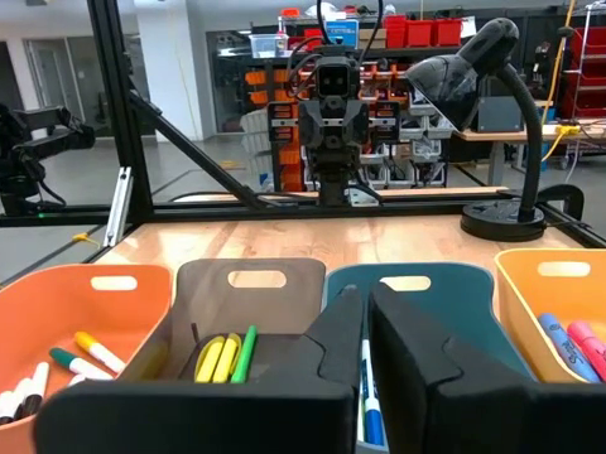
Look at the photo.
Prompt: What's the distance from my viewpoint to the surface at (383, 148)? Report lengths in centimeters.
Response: approximately 275.3 cm

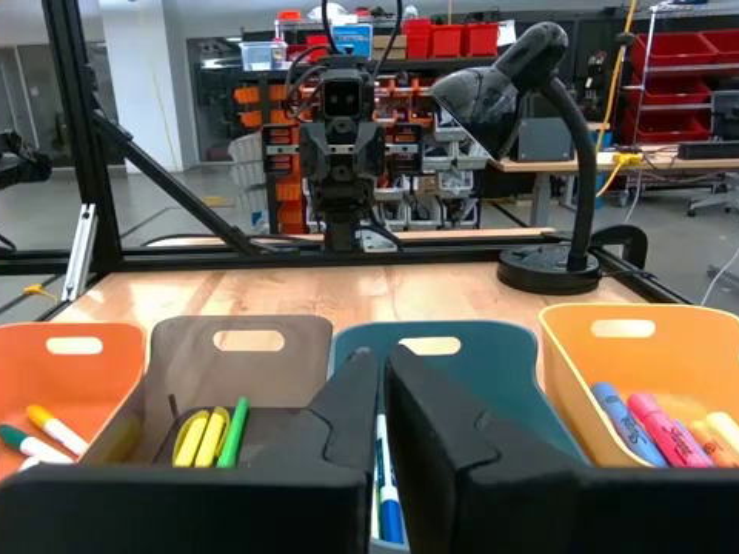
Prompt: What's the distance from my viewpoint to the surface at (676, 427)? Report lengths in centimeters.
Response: approximately 33.6 cm

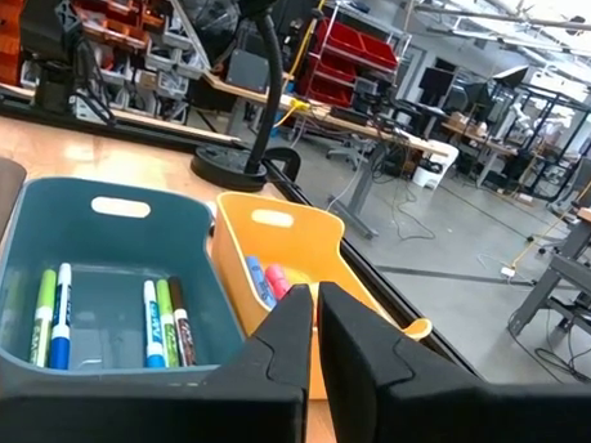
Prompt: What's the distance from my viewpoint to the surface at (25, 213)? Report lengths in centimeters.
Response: approximately 28.0 cm

